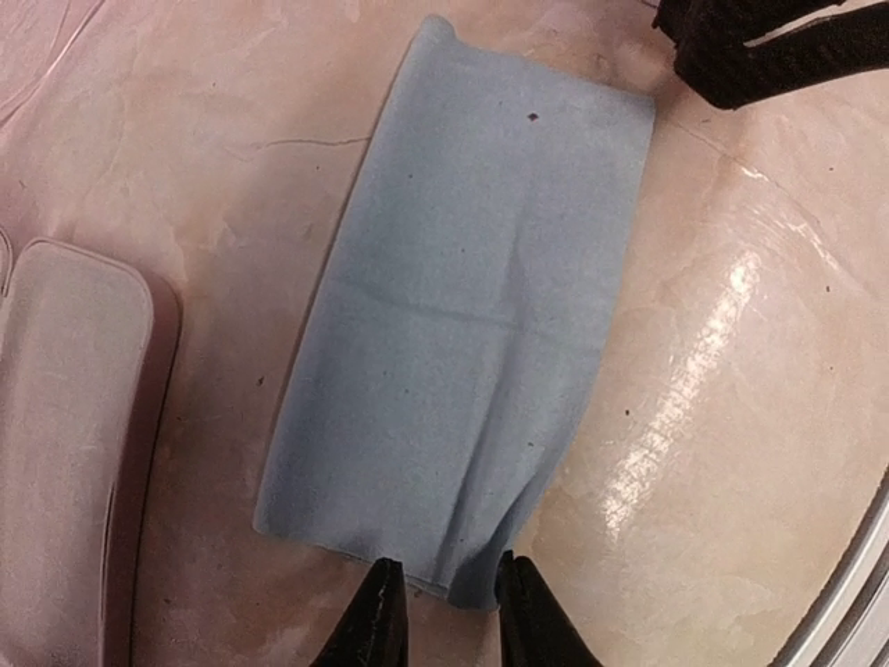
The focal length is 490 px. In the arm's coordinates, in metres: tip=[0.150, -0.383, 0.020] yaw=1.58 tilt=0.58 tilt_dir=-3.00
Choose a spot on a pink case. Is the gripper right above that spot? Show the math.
Pink case: pixel (88, 325)
Spot straight below the gripper: (456, 557)
Gap right in the image ≈ -0.108 m
Gap up in the image ≈ 0.059 m
Image right, in the arm's axes = (cos(yaw), sin(yaw)) = (cos(1.58), sin(1.58)) = (-0.009, 1.000)
Image up, in the arm's axes = (-sin(yaw), cos(yaw)) = (-1.000, -0.009)
Move = gap right × image right + gap up × image up = -0.108 × (-0.009, 1.000) + 0.059 × (-1.000, -0.009) = (-0.058, -0.109) m
Goal = tip + move = (0.150, -0.383) + (-0.058, -0.109) = (0.092, -0.492) m
Length of the move = √((-0.058)² + (-0.109)²) = 0.123 m
Lined up (within 0.02 m)? 0.123 ≥ 0.02, so no
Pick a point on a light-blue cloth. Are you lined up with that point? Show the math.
Light-blue cloth: pixel (436, 399)
Spot straight below the gripper: (456, 557)
Gap right in the image ≈ -0.004 m
Gap up in the image ≈ 0.038 m
Image right, in the arm's axes = (cos(yaw), sin(yaw)) = (cos(1.58), sin(1.58)) = (-0.009, 1.000)
Image up, in the arm's axes = (-sin(yaw), cos(yaw)) = (-1.000, -0.009)
Move = gap right × image right + gap up × image up = -0.004 × (-0.009, 1.000) + 0.038 × (-1.000, -0.009) = (-0.038, -0.004) m
Goal = tip + move = (0.150, -0.383) + (-0.038, -0.004) = (0.112, -0.387) m
Length of the move = √((-0.038)² + (-0.004)²) = 0.038 m
Lined up (within 0.02 m)? 0.038 ≥ 0.02, so no
